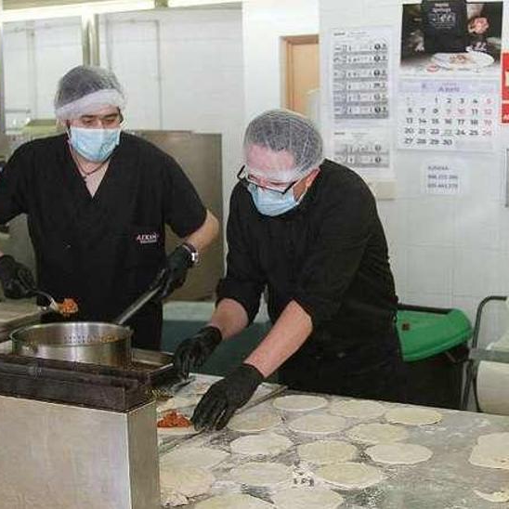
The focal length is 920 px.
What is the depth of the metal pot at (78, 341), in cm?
236.7
